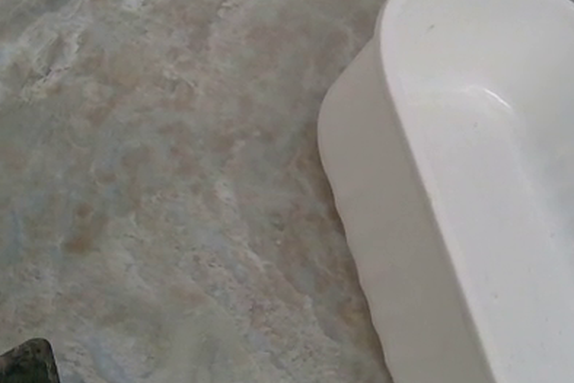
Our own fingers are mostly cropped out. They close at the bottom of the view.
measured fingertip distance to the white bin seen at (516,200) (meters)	0.221
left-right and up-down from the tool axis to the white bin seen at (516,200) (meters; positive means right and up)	[0.097, -0.074]
